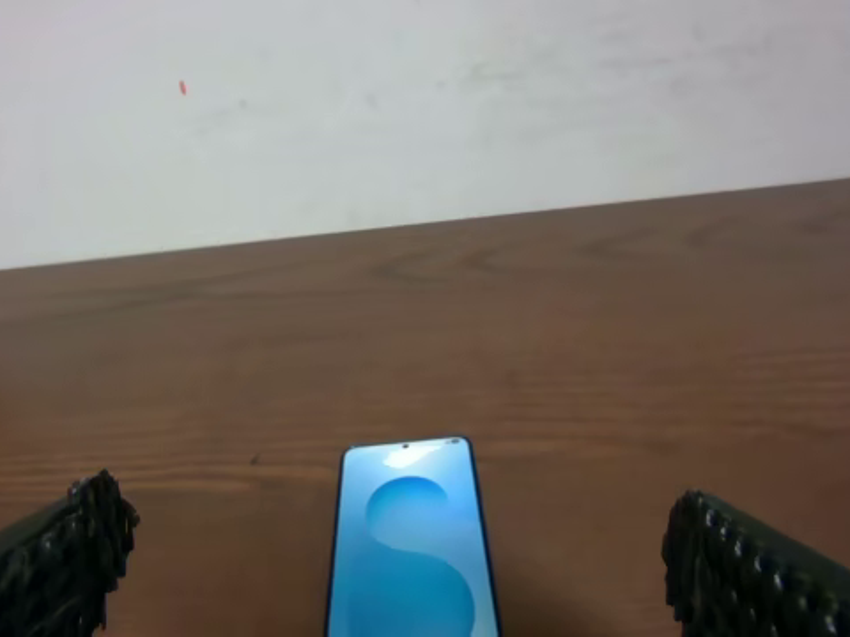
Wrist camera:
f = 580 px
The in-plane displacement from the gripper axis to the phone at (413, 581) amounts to 0.8 cm to the right and 14.7 cm down.
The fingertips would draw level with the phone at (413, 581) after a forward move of 10.9 cm.
